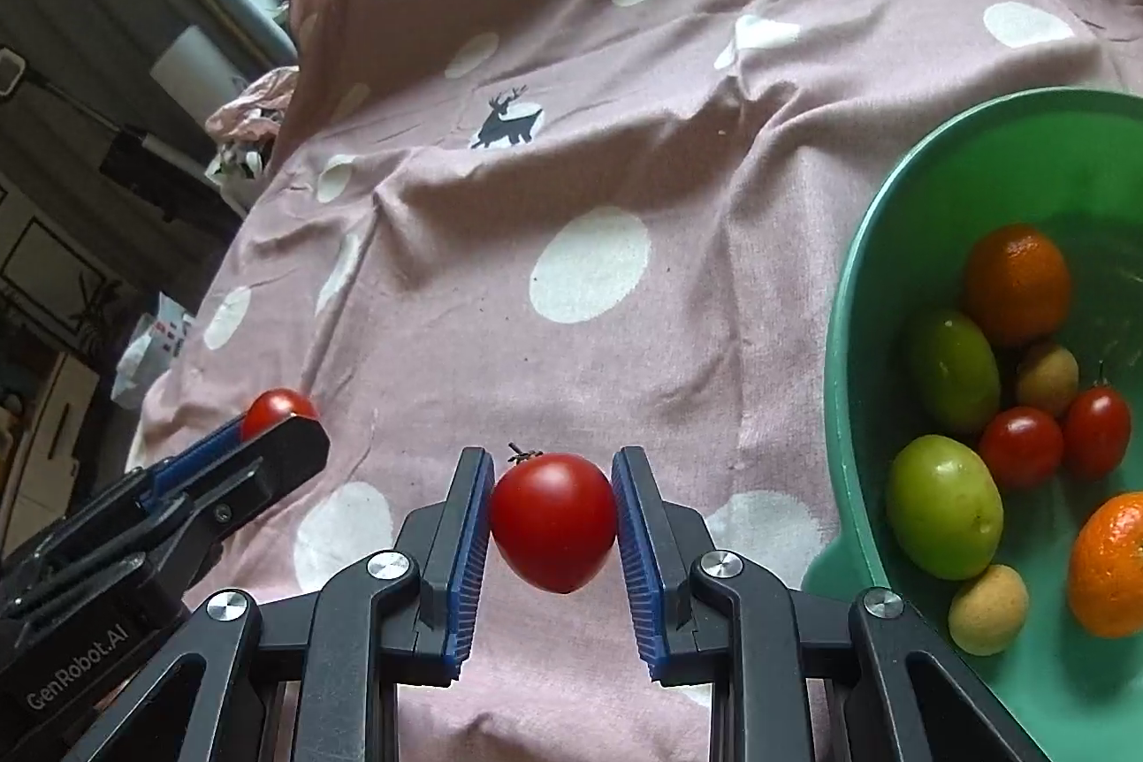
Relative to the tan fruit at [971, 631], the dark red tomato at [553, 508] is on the left in the image.
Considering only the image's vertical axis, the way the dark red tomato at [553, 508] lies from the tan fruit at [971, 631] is up.
